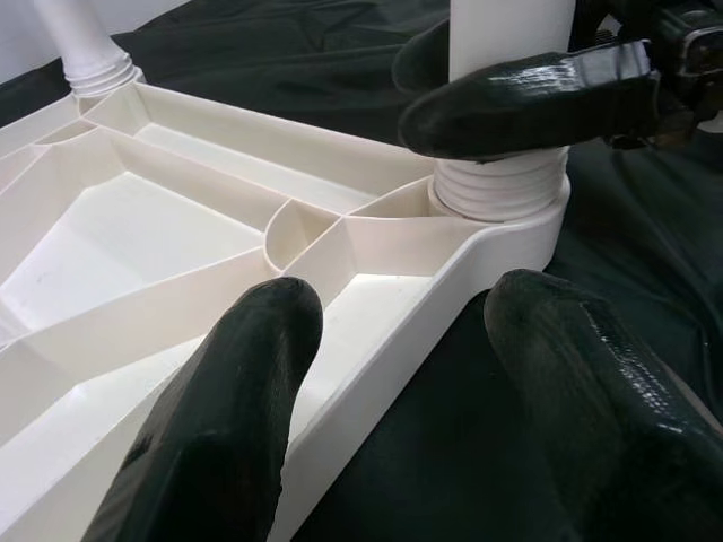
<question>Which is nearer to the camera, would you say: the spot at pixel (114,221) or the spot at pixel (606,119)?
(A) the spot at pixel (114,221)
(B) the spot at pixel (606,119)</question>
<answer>(B) the spot at pixel (606,119)</answer>
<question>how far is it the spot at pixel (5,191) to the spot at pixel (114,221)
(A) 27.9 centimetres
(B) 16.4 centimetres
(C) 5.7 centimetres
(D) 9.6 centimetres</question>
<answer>(C) 5.7 centimetres</answer>
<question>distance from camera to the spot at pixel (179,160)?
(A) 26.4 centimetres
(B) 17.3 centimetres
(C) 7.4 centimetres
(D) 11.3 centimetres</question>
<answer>(A) 26.4 centimetres</answer>
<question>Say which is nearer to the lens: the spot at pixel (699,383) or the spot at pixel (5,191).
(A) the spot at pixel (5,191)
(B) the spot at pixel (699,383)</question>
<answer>(B) the spot at pixel (699,383)</answer>
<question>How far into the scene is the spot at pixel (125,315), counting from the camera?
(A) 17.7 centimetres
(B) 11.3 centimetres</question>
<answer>(A) 17.7 centimetres</answer>
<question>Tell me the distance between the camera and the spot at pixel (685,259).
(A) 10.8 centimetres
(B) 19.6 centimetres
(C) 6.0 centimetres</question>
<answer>(B) 19.6 centimetres</answer>
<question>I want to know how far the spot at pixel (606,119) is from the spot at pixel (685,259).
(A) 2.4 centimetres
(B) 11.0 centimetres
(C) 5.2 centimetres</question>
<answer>(B) 11.0 centimetres</answer>
